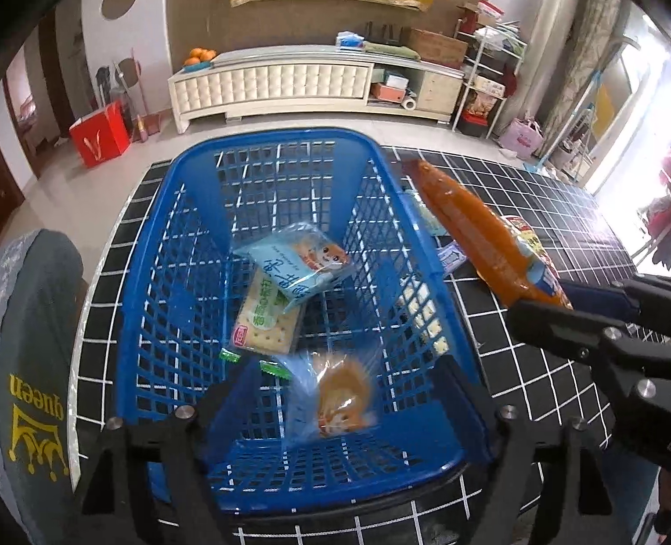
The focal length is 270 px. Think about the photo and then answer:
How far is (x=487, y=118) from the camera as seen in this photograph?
1.43 m

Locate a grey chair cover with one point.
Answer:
(29, 363)

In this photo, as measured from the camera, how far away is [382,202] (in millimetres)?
195

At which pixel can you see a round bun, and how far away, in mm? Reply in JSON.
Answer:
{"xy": [341, 398], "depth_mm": 205}

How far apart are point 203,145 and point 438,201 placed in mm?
206

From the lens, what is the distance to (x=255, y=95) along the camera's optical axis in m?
1.23

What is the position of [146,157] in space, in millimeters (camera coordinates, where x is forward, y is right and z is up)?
(1164, -1094, 671)

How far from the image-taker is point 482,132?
1496mm

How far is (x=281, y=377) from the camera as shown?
0.723 ft

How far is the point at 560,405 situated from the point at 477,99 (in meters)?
1.79

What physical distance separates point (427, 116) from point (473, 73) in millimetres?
458

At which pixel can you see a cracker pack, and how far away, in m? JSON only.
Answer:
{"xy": [265, 323], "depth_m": 0.234}

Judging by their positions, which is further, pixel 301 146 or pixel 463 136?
pixel 463 136

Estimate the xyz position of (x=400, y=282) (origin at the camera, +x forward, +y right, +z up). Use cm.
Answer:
(18.0, 4.4, -0.7)

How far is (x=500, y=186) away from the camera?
0.43 metres

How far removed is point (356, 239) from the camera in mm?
258

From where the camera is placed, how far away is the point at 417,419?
141 mm

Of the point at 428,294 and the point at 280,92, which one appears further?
the point at 280,92

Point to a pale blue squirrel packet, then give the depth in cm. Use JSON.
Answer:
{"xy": [297, 265], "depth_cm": 23.2}

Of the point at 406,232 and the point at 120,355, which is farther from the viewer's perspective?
the point at 406,232

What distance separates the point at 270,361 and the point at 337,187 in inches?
6.89

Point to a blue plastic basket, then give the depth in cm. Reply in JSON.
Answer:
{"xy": [174, 235], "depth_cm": 17.6}
